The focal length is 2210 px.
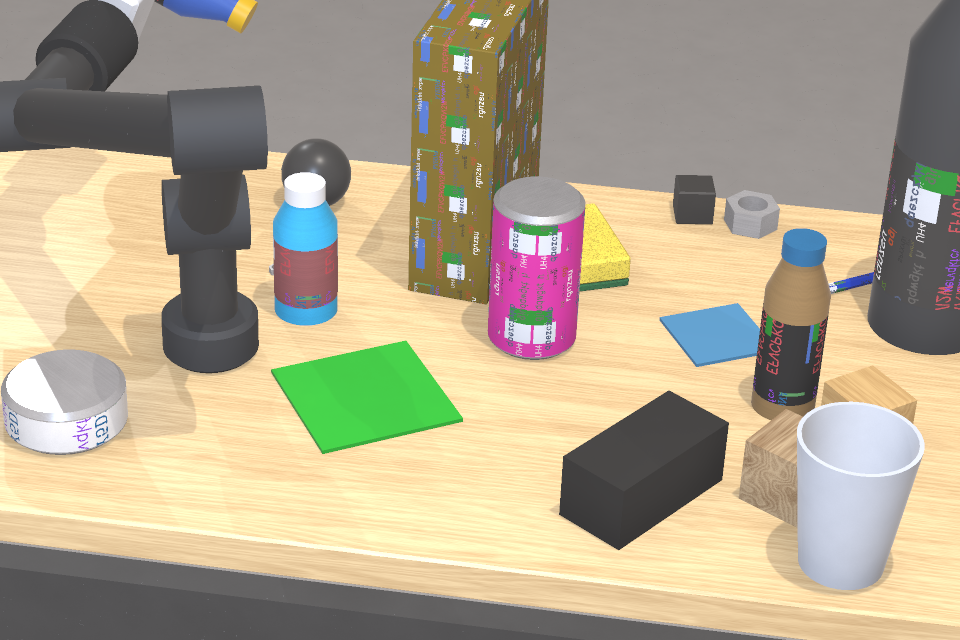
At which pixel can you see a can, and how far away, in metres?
(535,267), 1.575 metres

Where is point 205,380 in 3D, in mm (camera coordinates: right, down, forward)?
(-197, 43, 1587)

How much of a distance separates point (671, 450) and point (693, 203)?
14.92 inches

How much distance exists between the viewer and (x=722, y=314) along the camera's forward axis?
5.509ft

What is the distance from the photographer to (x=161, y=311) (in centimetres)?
166.1

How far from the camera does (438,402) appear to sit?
1569mm

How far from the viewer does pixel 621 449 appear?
1.453m

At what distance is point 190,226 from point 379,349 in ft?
0.591

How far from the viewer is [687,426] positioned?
147.7 centimetres

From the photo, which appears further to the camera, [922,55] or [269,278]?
[269,278]

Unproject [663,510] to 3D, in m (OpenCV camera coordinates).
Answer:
(0.122, 0.126, 1.465)

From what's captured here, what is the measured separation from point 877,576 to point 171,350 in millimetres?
528

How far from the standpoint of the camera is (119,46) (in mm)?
1724

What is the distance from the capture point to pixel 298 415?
1554 mm

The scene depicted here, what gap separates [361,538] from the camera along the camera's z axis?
1.443 metres

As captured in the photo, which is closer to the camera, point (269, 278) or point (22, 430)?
point (22, 430)

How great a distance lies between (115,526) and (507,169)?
1.382 feet

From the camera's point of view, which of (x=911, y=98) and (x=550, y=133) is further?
(x=550, y=133)

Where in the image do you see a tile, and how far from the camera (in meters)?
(365, 396), 1.572 meters
